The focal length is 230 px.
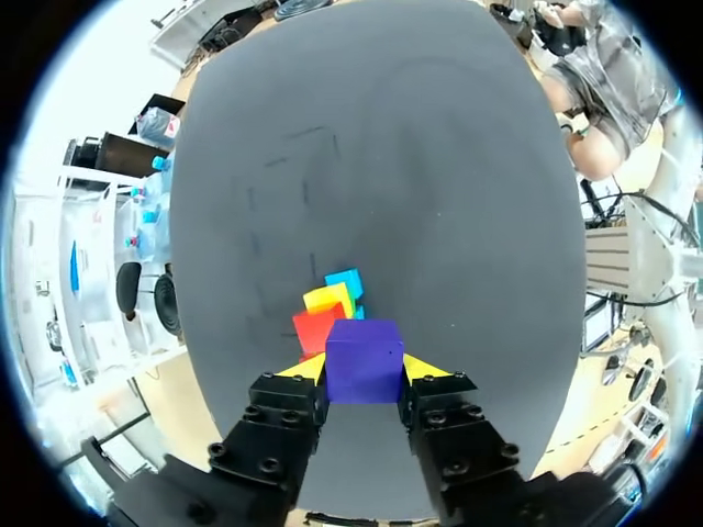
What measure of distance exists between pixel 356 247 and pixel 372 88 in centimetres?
22.6

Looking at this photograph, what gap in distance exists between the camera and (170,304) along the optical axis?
0.842 m

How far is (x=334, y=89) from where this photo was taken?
0.257m

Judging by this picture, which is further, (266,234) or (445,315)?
(266,234)

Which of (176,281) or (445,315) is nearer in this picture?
(445,315)

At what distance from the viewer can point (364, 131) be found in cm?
25.5

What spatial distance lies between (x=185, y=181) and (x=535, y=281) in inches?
22.69

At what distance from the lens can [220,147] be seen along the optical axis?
0.294 metres

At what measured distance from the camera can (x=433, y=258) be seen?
25.1 cm

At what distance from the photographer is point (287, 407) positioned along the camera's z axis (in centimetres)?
7.2

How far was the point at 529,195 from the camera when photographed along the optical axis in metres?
0.224

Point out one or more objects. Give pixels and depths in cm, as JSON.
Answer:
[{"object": "red cubes", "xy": [320, 328], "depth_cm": 15.3}, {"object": "purple cube", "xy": [365, 357], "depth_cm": 9.6}]

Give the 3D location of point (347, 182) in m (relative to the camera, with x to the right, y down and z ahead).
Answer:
(-0.018, -0.102, 0.262)

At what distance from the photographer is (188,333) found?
12.84 inches

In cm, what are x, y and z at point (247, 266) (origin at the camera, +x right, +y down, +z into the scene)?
(-15.9, -0.3, 29.3)

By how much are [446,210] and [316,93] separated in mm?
249

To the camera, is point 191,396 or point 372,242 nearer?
point 372,242

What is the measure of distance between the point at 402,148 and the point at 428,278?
157mm
